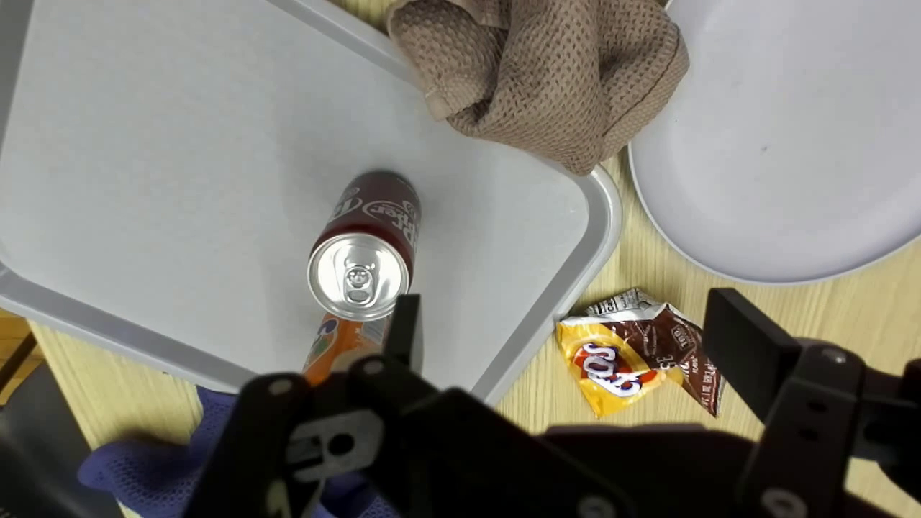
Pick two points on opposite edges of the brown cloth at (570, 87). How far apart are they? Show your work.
Physical size ~ 14.5 cm
Edges: (422, 87), (675, 87)
Size in pixels = 675 - 422 = 253 px
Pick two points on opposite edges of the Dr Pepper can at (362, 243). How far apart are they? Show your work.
Physical size ~ 4.9 cm
Edges: (323, 230), (413, 260)
Size in pixels = sqrt((413 - 323)**2 + (260 - 230)**2) = 95 px
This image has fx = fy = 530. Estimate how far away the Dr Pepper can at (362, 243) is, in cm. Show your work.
Depth = focal length * physical size / size in pixels = 530 * 4.9 / 95 = 27.3 cm
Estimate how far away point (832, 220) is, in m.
0.39
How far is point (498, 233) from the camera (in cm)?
38.5
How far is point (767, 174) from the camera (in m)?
0.37
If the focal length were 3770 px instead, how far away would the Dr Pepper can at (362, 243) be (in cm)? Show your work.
Depth = focal length * physical size / size in pixels = 3770 * 4.9 / 95 = 194.5 cm
